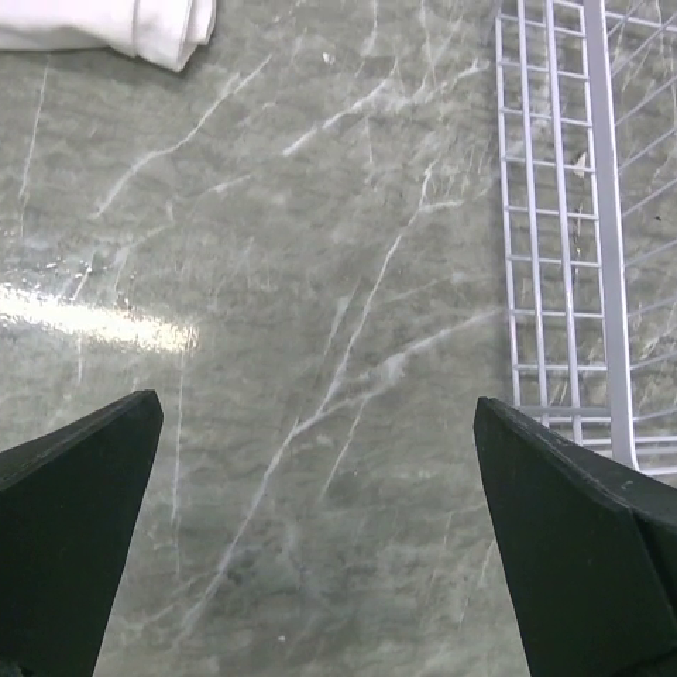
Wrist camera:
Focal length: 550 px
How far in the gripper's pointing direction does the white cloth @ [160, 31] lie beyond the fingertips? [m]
approx. 0.192 m

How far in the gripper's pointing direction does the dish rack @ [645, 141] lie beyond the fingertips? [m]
approx. 0.270 m

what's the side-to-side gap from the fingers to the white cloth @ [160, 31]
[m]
left: 0.080 m

